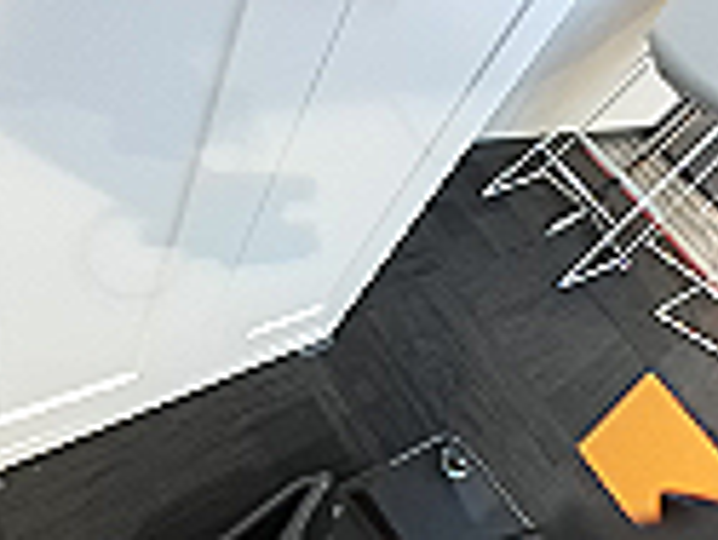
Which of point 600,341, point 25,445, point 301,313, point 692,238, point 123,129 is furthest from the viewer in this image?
point 692,238

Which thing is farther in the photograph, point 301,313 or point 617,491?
point 617,491

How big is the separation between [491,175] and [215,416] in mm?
1625

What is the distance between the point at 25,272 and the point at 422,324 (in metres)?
1.090

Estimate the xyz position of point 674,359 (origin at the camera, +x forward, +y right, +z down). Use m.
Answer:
(1.931, 1.243, 0.350)

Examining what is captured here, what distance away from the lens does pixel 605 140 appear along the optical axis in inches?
120.51

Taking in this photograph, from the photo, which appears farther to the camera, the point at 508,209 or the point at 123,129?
the point at 508,209

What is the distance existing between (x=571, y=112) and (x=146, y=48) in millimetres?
2694

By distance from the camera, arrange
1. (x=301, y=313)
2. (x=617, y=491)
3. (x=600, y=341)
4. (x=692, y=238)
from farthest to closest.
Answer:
(x=692, y=238), (x=600, y=341), (x=617, y=491), (x=301, y=313)

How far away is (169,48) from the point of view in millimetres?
443

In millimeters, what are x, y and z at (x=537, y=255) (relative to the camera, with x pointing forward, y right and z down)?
(1987, 702, -57)

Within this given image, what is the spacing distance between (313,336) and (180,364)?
14.44 inches

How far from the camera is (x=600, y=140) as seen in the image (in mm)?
3015

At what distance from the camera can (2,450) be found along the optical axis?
0.824m

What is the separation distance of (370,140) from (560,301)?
4.528ft

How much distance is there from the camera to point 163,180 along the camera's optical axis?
56.3cm

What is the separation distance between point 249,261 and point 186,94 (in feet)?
1.136

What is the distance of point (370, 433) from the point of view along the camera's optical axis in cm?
120.7

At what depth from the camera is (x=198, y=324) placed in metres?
0.870

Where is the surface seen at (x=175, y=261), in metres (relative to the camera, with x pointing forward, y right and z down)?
(0.692, -0.239, -0.011)

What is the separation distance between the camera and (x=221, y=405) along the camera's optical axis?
1.107 m

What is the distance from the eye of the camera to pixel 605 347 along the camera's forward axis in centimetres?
179.3

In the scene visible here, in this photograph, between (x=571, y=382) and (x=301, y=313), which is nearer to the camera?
(x=301, y=313)
